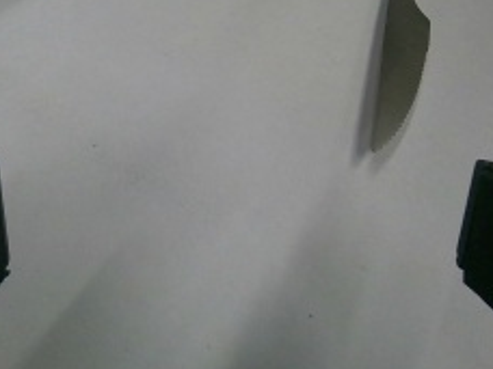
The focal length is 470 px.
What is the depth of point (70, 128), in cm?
15.3
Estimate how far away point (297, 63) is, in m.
0.190
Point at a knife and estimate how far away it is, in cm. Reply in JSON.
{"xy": [405, 44], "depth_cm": 20.2}
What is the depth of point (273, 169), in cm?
15.6
